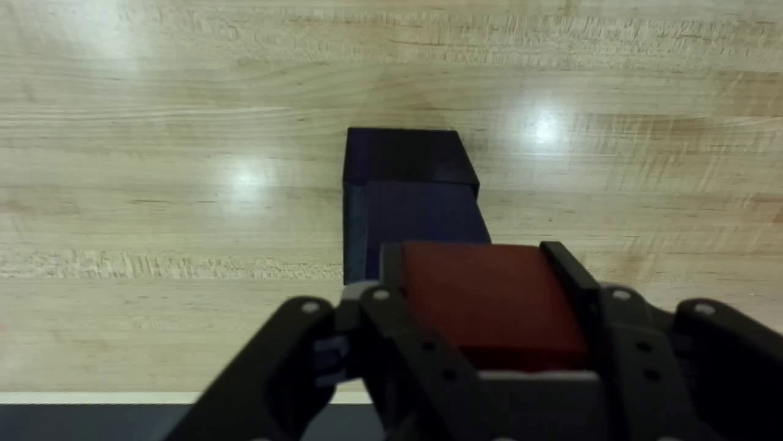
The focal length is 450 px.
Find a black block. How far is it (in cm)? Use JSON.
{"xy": [407, 154], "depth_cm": 24.0}
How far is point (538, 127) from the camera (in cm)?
27.2
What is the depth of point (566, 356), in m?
0.12
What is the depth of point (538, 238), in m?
0.32
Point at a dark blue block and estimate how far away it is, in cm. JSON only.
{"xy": [425, 211], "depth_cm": 19.7}
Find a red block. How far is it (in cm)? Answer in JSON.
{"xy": [489, 300], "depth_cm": 13.4}
